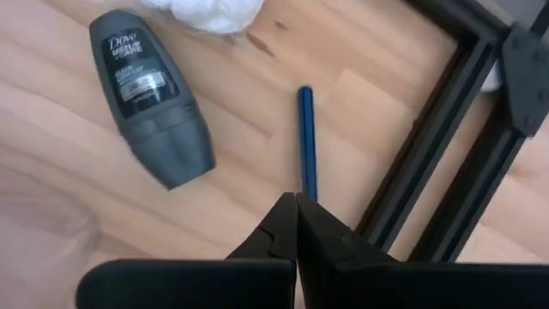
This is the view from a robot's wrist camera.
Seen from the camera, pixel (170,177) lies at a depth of 6.2 inches.
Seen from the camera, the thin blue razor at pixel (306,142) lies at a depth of 7.7 inches.
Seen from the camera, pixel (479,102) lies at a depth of 8.4 inches.
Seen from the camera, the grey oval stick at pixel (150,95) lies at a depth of 6.0 inches.
